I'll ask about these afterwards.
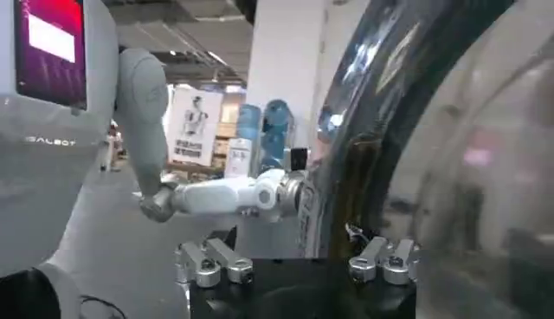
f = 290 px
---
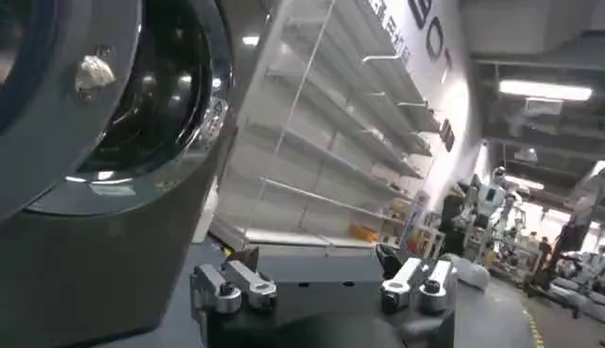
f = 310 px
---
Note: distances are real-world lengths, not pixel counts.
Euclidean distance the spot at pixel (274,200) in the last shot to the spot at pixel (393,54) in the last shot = 146.0 centimeters.
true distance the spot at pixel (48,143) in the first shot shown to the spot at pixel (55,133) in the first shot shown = 1.3 centimeters.
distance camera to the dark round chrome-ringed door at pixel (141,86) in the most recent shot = 71.5 centimeters.
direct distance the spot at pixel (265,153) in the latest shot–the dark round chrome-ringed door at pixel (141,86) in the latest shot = 146.9 centimeters.
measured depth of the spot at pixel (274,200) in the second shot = 241.6 centimeters.
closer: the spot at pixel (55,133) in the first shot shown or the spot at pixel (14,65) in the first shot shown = The spot at pixel (14,65) in the first shot shown.
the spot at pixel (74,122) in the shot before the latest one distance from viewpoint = 33.9 centimeters.
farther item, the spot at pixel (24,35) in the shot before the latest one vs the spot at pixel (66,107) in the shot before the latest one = The spot at pixel (66,107) in the shot before the latest one.
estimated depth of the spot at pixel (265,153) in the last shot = 218.0 centimeters.
